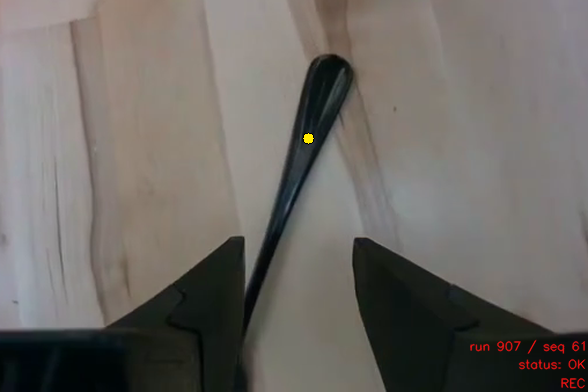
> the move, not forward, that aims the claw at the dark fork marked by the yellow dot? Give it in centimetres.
I'd say 0.5 centimeters to the right and 2.5 centimeters up.
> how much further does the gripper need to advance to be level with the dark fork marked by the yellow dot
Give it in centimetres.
Around 3.7 centimeters to go.
